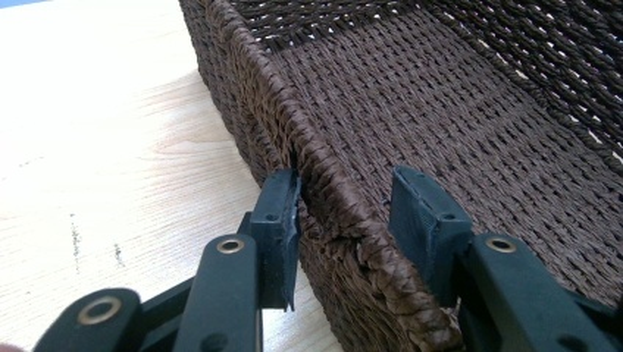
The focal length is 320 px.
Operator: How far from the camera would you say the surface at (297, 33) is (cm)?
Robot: Approx. 28.2 centimetres
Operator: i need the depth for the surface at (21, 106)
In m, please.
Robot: Approx. 0.242 metres
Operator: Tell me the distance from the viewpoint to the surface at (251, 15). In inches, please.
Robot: Approx. 9.9 inches
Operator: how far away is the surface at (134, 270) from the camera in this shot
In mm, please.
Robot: Approx. 180 millimetres
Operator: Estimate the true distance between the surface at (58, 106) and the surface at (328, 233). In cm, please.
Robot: Approx. 26.0 centimetres
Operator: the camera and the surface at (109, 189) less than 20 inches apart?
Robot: Yes
